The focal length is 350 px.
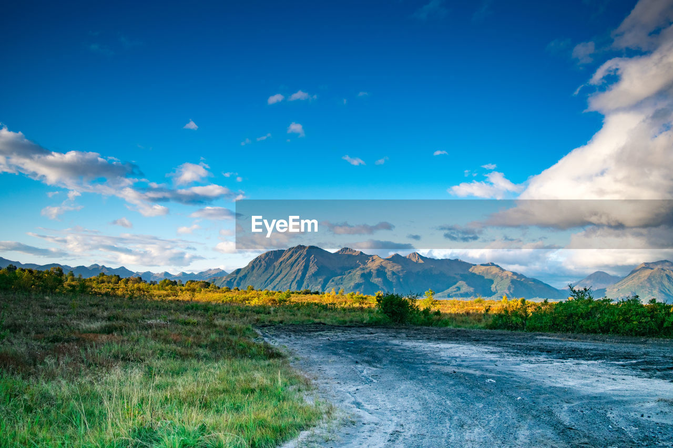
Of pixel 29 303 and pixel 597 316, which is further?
pixel 29 303

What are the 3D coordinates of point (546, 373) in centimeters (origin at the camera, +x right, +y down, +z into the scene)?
(571, 409, 955)

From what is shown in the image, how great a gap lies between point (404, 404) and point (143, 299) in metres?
52.6

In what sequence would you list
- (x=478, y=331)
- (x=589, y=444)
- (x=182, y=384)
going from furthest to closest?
(x=478, y=331)
(x=182, y=384)
(x=589, y=444)

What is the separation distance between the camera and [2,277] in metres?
43.6

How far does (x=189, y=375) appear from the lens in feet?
29.9

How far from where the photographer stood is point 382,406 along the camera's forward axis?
7.30m

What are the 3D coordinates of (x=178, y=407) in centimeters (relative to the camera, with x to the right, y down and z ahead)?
(-290, 336, 642)

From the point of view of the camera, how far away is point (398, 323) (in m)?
30.5

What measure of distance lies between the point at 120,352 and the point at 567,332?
23296 mm

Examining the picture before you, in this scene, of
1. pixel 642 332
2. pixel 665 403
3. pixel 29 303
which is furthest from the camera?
pixel 29 303

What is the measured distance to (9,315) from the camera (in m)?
20.9

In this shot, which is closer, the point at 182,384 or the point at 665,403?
the point at 665,403

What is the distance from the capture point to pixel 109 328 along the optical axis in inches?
739

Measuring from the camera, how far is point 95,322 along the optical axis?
20875mm

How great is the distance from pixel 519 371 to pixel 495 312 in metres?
31.6

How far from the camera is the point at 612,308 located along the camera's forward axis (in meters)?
20.2

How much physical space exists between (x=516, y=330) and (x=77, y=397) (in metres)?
25.0

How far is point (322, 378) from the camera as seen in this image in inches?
402

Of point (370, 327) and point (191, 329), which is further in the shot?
point (370, 327)

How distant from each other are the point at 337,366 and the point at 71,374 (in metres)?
7.49

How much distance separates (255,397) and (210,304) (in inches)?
1716

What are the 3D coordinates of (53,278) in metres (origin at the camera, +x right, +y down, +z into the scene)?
(-38.79, 7.49, 48.00)
